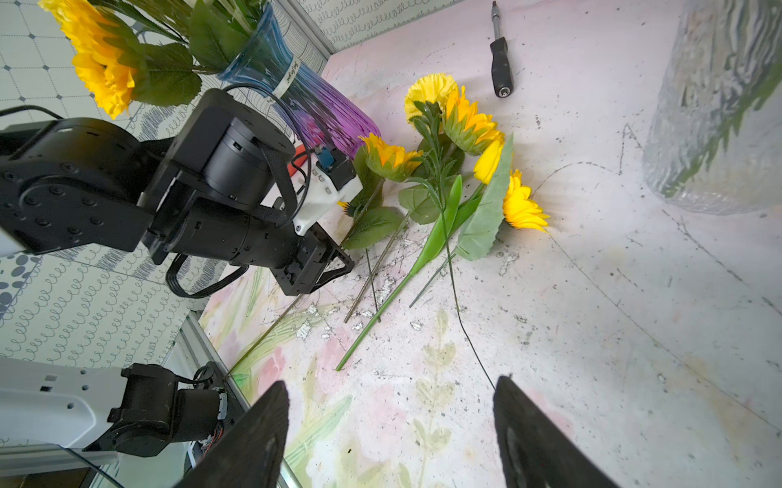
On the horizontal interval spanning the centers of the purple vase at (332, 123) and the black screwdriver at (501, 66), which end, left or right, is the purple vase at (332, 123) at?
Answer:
left
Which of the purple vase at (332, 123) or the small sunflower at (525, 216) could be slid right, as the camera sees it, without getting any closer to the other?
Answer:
the small sunflower
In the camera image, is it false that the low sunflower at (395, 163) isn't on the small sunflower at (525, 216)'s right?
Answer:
no
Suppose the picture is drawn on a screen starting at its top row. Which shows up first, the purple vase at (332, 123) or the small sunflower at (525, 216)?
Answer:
the purple vase
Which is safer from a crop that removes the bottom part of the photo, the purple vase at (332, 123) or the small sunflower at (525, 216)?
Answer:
the purple vase
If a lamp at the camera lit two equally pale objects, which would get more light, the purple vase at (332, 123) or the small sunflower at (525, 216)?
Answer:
the small sunflower
